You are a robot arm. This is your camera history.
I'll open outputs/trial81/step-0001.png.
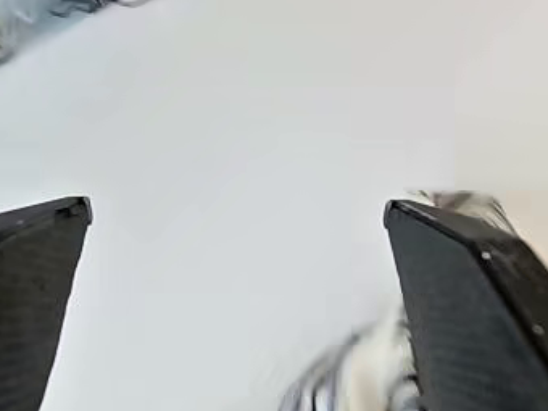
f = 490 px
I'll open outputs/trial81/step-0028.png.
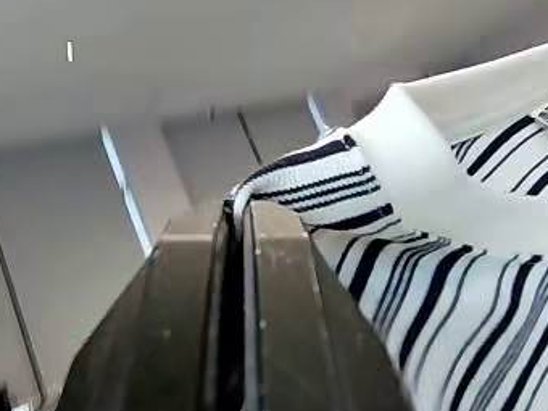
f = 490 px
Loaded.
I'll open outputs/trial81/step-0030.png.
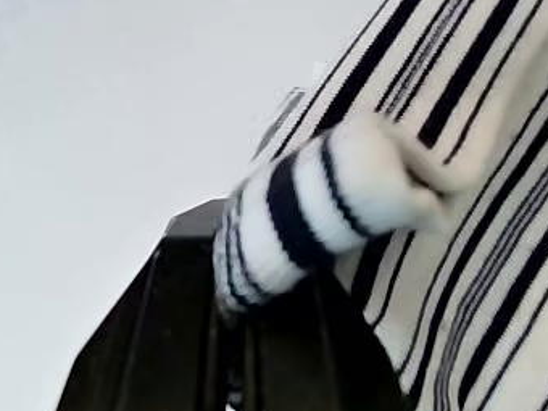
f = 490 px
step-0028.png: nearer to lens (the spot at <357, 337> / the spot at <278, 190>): the spot at <357, 337>
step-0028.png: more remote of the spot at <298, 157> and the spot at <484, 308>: the spot at <484, 308>
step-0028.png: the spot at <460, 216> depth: 13 cm
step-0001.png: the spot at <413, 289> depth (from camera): 9 cm
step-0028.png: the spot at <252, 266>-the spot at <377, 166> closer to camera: the spot at <252, 266>
